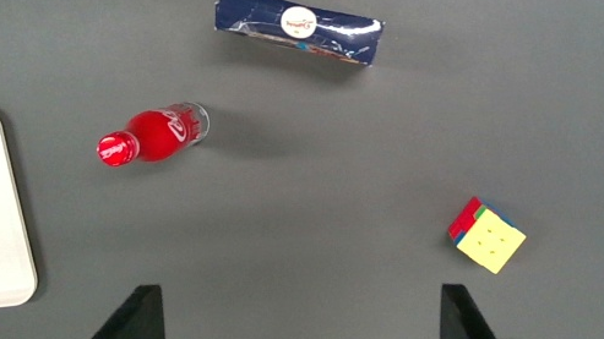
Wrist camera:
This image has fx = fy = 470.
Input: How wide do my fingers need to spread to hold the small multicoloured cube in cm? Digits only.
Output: 7.2
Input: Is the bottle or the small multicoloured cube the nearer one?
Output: bottle
